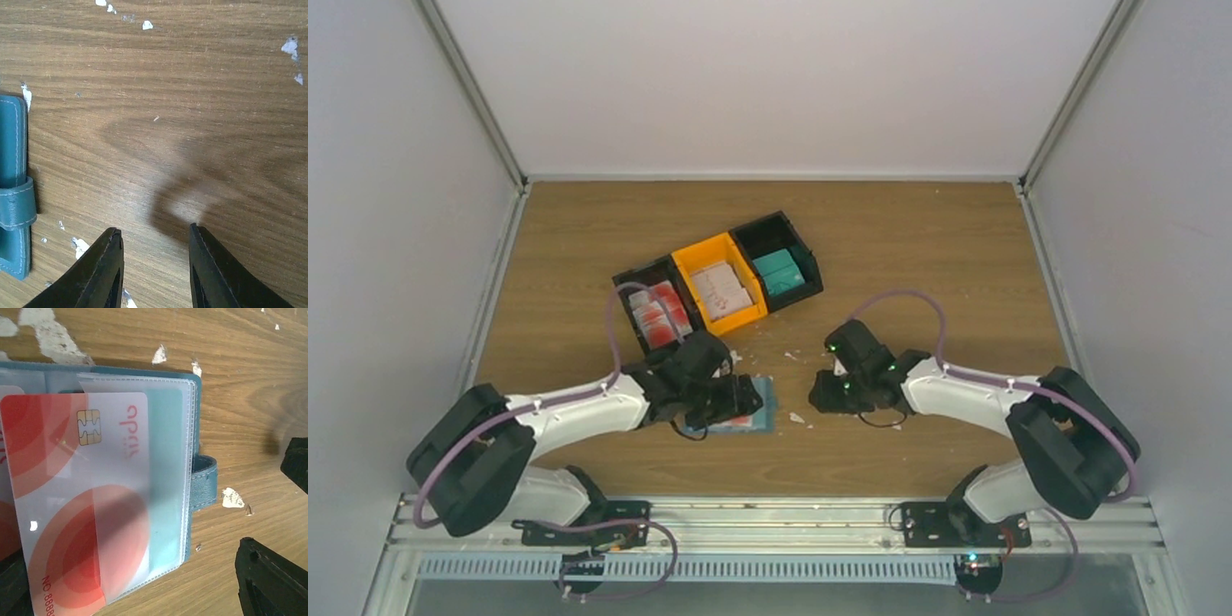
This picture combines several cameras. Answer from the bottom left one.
Can you tell how far the credit card at (83, 501) is from the camera?
Answer:
0.086 meters
For this photo, is the card holder at (201, 481) or point (133, 354) closer to the camera?
Answer:
point (133, 354)
how far away is the card holder at (201, 481) from the credit card at (83, 501)
Answer:
0.064 meters
Compared with point (14, 548), is point (188, 384) closer to the camera?
Answer:
no
How far is point (130, 321) from me, looking through this camera?
Answer:
0.101 meters
Distance from camera to point (169, 600) minus distance to point (165, 507): what is it?
Answer:
0.044 meters
Say the depth of point (207, 485).
Answer:
0.131 meters
